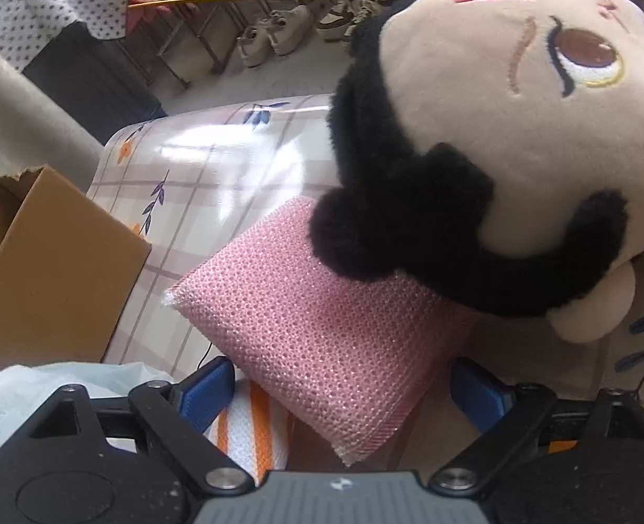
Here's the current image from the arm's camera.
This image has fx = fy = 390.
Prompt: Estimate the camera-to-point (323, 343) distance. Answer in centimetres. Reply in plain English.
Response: In this image, the depth of point (323, 343) is roughly 12.0 centimeters.

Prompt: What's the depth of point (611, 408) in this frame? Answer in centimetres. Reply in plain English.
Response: Point (611, 408) sits 6.7 centimeters from the camera.

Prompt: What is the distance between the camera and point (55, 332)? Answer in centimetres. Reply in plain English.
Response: Relative to the camera, point (55, 332) sits at a depth of 23.9 centimeters.

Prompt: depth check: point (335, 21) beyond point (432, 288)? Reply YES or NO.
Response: YES.

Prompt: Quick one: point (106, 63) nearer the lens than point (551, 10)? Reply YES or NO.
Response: NO.

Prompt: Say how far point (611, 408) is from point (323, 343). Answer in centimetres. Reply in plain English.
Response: In the real scene, point (611, 408) and point (323, 343) are separated by 8.4 centimeters, point to point.

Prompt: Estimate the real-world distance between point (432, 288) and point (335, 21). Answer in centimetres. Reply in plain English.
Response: The actual distance between point (432, 288) and point (335, 21) is close to 119.2 centimeters.

